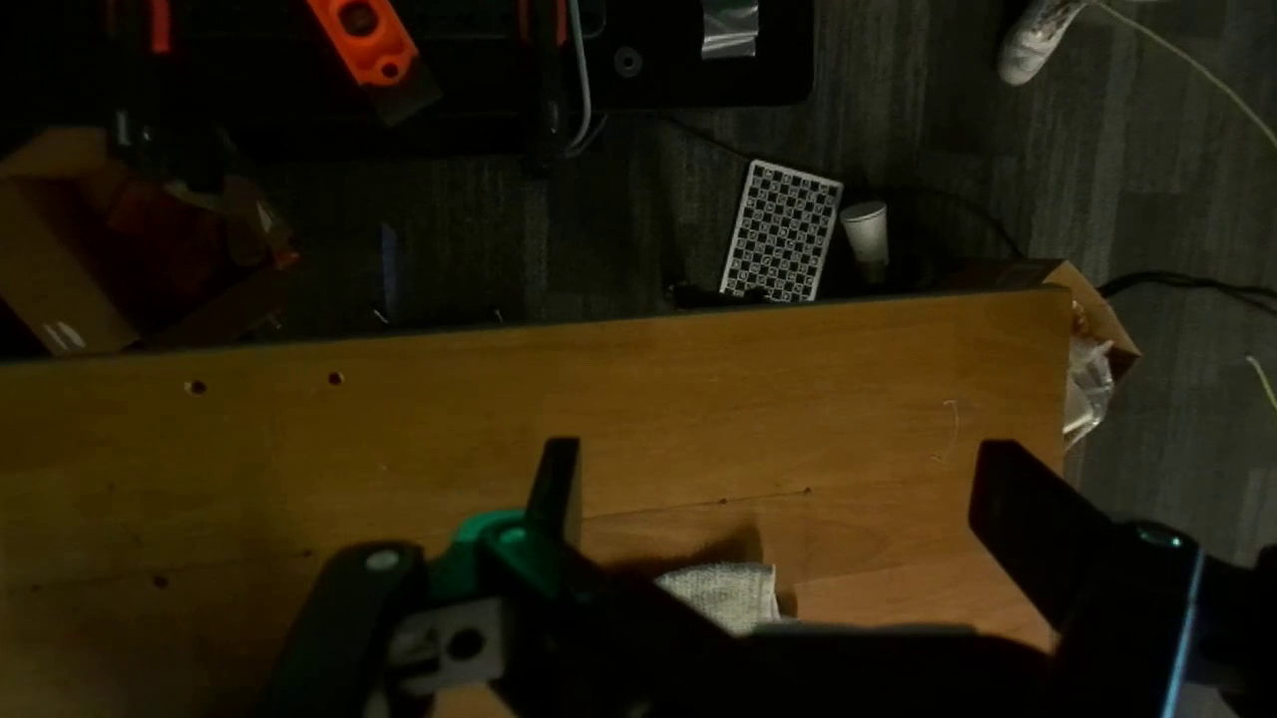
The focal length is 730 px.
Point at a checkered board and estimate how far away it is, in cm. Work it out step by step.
Position in the image: (791, 200)
Edge pixels: (736, 225), (827, 248)
Span in pixels = √((827 − 736)² + (248 − 225)²) = 94 px
Actual span ≈ 19.4 cm
Distance = focal length × actual span / span in pixels = 730 × 19.4 / 94 = 150.7 cm
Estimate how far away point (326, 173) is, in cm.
123.6
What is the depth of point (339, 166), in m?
1.24
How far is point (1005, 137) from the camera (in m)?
1.51
